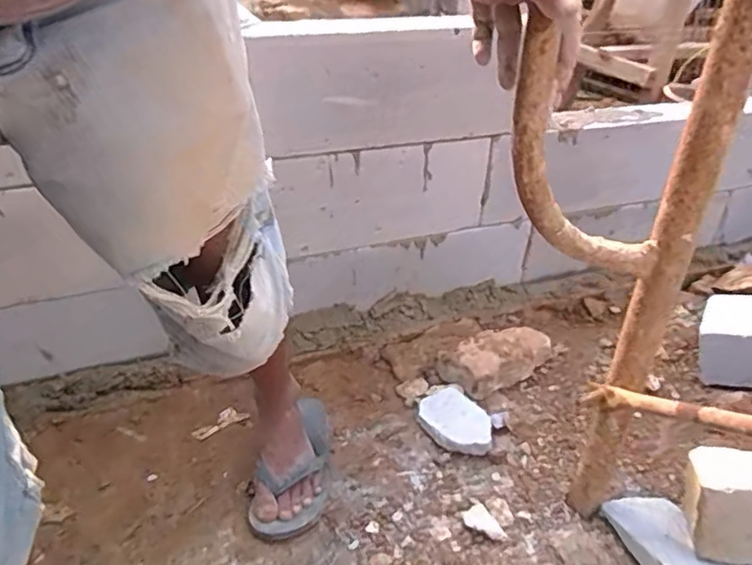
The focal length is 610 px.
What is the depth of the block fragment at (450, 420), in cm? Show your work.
Edge pixels: (425, 396), (489, 451)
Actual size ≈ 14.2 cm
Size in the image = √((489 - 425)² + (451 - 396)²) = 84 px
Distance = focal length · actual size / size in the image = 610 · 14.2 / 84 = 103.1 cm
